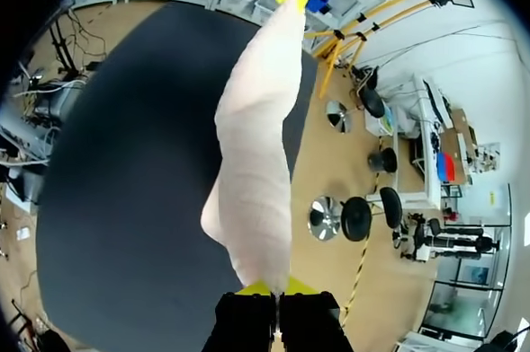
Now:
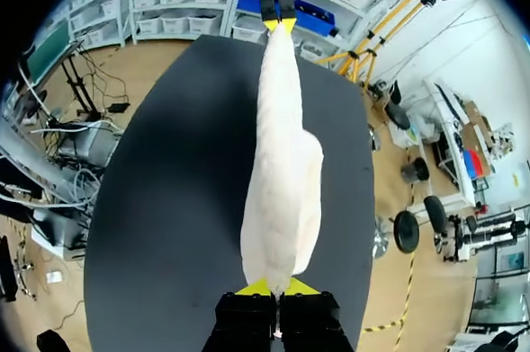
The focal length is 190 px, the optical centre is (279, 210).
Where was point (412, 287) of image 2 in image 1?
[361, 277]
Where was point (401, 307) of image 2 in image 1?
[347, 295]
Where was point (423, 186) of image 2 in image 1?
[389, 178]
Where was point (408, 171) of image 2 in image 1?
[375, 160]
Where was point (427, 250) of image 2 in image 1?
[384, 242]
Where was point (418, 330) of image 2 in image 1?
[366, 320]
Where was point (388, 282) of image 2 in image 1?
[334, 266]
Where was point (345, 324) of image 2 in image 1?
hidden
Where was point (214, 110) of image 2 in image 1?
[147, 82]
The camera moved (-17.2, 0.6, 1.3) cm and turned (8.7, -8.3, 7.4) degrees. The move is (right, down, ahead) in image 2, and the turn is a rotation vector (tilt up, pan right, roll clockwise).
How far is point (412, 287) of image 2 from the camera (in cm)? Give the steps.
Match in image 1: (361, 277)
Lens distortion: too large to triangulate
Estimated depth ≈ 143.6 cm
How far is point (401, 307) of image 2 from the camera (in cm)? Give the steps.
Match in image 1: (347, 295)
Lens distortion: too large to triangulate
Estimated depth ≈ 134.9 cm
